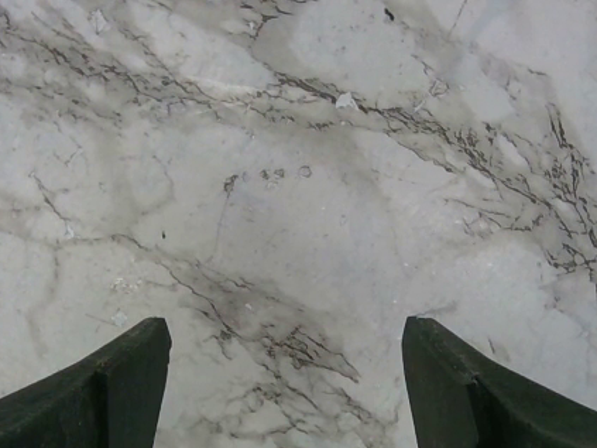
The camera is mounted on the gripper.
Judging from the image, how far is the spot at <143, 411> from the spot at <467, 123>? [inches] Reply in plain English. The straight-line distance between the spot at <143, 411> and the spot at <467, 123> is 7.7 inches.
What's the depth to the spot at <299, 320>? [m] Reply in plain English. The z-distance from the camera to the spot at <299, 320> is 0.263 meters.
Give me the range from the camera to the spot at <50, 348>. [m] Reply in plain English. The spot at <50, 348> is at a depth of 0.272 meters.
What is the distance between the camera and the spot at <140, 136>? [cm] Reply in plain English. The distance between the lens and the spot at <140, 136> is 26.9 centimeters.
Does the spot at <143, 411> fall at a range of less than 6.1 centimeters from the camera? no
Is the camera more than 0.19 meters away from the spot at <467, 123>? yes
